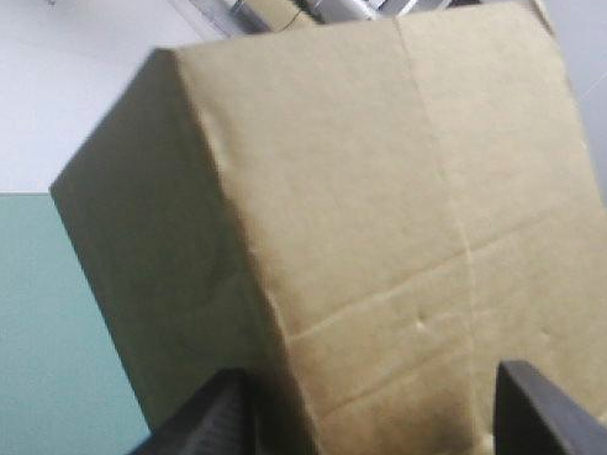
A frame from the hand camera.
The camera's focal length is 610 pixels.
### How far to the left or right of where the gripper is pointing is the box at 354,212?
About 4 millimeters left.

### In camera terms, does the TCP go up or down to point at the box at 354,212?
Up from the camera's view.

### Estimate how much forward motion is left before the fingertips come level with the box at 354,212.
Around 13 millimeters to go.

